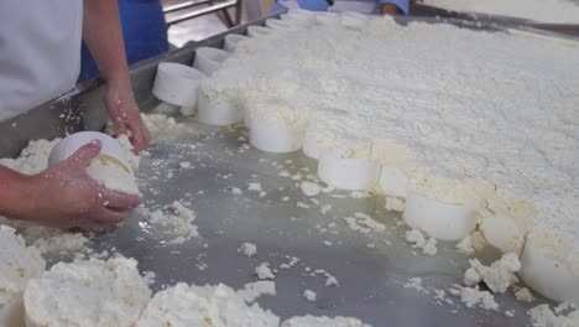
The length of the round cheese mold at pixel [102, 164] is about 12.0 cm.
